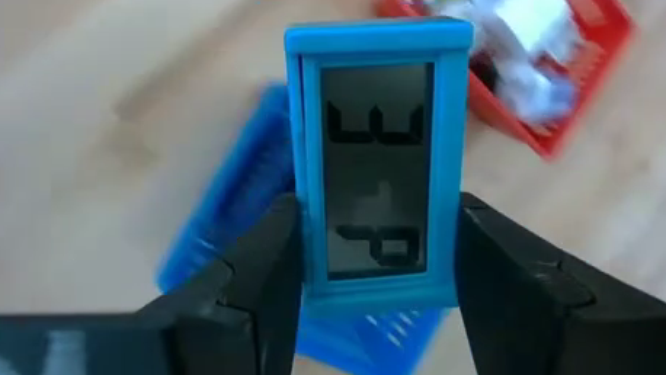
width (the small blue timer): 3.4 centimeters.
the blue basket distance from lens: 28.4 centimeters.
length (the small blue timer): 6.1 centimeters.
